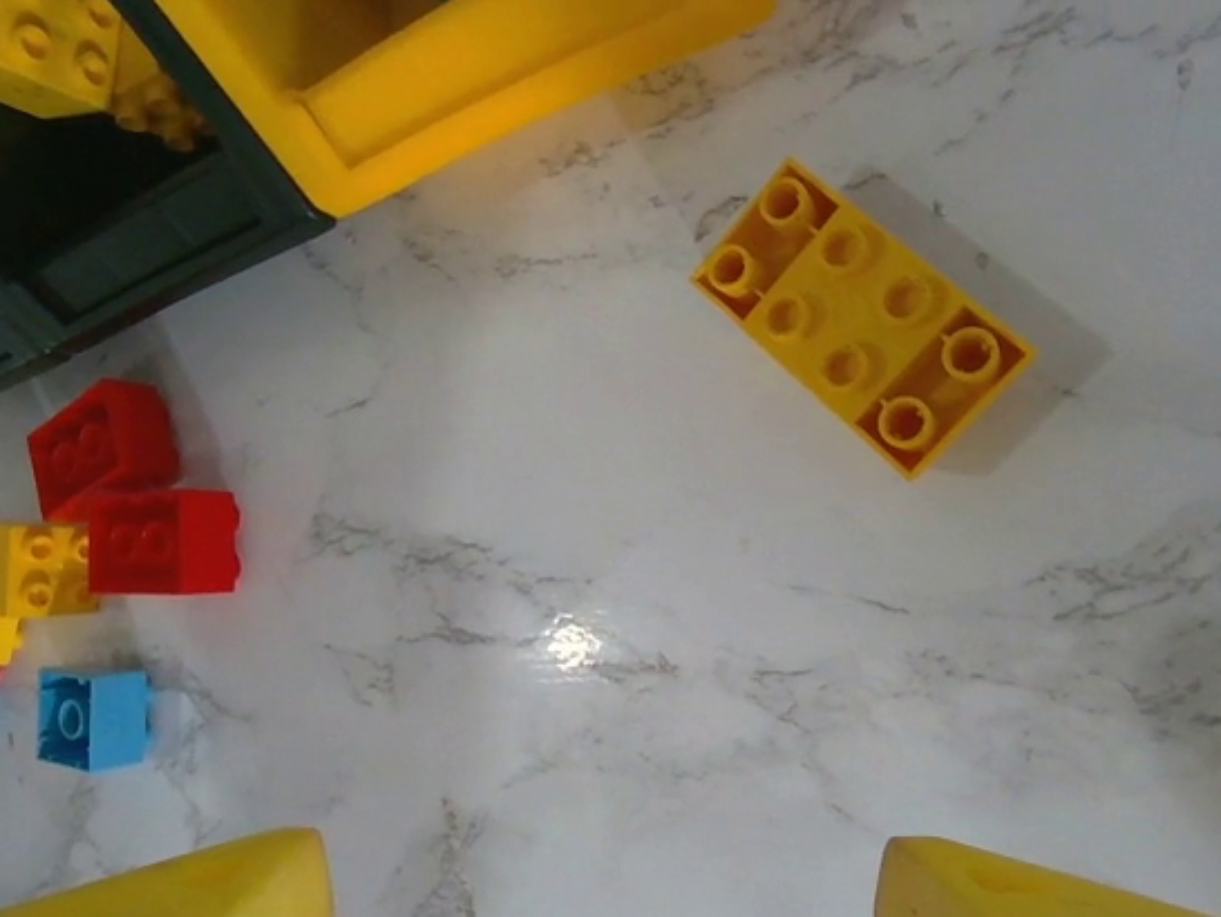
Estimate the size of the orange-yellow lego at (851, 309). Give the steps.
Physical span ≈ 6.2 cm
Opposite edges: (743, 215), (974, 416)
Span in pixels = sqrt((974 - 743)^2 + (416 - 215)^2) = 306 px
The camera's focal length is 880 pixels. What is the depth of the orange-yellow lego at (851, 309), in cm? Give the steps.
Distance from the camera = focal length * physical span / span in pixels = 880 * 6.2 / 306 = 17.8 cm
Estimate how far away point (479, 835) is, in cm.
23.5
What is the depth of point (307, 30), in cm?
21.7
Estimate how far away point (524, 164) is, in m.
0.230
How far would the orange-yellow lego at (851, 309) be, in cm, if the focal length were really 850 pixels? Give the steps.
Distance from the camera = focal length * physical span / span in pixels = 850 * 6.2 / 306 = 17.2 cm
